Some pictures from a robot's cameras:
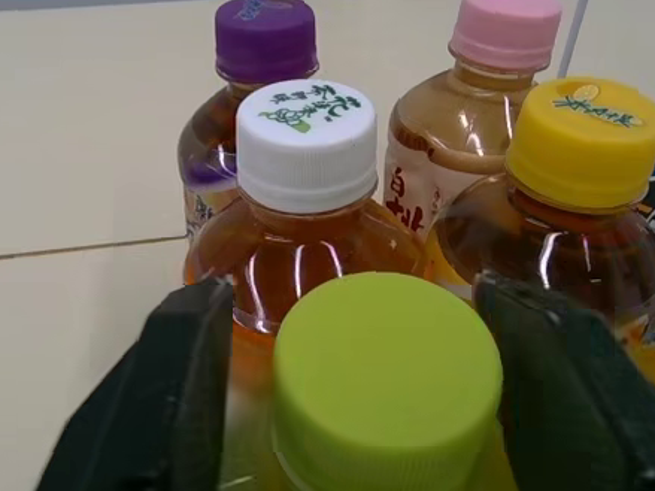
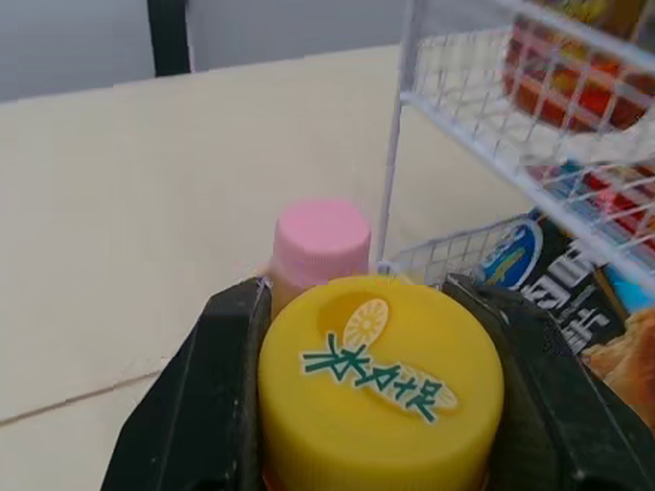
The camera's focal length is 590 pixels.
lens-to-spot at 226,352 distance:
7 centimeters
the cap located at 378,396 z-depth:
7 centimeters
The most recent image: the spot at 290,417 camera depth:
7 centimeters
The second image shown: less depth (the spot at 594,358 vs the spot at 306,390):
The spot at 306,390
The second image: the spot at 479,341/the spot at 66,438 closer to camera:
The spot at 479,341
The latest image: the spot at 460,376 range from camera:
7 centimeters
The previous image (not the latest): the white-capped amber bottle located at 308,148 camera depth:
11 centimeters
